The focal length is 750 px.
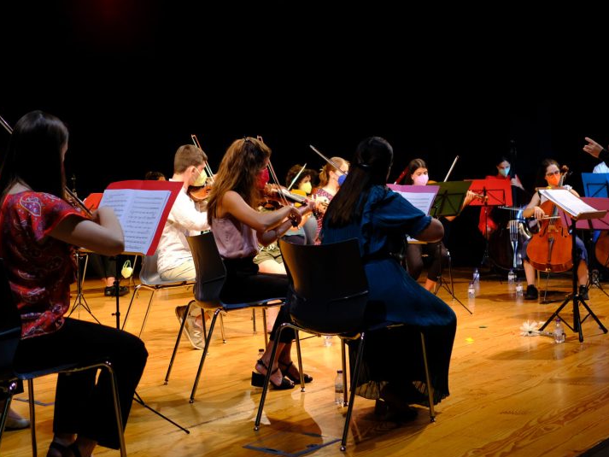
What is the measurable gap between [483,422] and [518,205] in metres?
6.35

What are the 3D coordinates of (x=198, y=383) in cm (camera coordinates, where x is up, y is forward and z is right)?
(-78, 381, -53)

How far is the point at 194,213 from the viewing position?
4.62m

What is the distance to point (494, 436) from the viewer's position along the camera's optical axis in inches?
114

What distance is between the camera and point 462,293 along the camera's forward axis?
718cm

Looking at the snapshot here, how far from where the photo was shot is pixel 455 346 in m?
4.67

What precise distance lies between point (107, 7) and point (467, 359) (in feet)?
18.2

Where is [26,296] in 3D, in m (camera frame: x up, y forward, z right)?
(-0.20, 2.25, -0.83)

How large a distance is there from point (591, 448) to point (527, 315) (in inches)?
127

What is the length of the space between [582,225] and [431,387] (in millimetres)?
3099

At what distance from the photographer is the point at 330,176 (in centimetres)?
592

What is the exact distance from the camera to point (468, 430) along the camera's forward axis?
2.99m

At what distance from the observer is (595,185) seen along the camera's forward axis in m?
6.45

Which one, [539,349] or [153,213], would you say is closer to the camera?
[153,213]

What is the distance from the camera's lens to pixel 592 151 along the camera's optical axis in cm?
440

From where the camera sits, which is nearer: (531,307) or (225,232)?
(225,232)

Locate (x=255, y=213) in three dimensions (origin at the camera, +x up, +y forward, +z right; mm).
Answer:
(72, 3525, -228)

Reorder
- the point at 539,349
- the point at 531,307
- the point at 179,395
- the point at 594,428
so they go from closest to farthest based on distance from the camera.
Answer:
the point at 594,428 → the point at 179,395 → the point at 539,349 → the point at 531,307

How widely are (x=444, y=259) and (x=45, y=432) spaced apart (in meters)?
4.21

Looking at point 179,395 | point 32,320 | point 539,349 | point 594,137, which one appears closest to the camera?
point 32,320

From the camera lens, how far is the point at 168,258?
450 centimetres

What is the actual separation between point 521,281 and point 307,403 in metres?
5.21

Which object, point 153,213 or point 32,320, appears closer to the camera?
point 32,320
